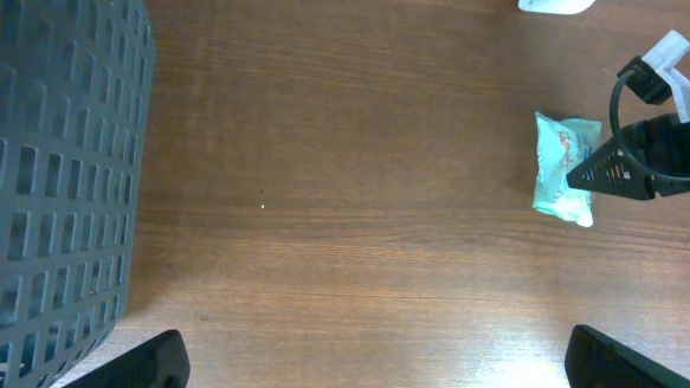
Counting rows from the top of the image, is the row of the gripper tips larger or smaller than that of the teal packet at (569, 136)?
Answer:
The row number is larger for the gripper tips.
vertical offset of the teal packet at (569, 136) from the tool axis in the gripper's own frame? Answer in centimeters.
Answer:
It's 3.8 cm down in the gripper's frame.
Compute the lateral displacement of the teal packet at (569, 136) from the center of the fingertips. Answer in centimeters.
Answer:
Roughly 21.0 cm right.
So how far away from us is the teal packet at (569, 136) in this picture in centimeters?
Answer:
Looks like 42.5 cm.
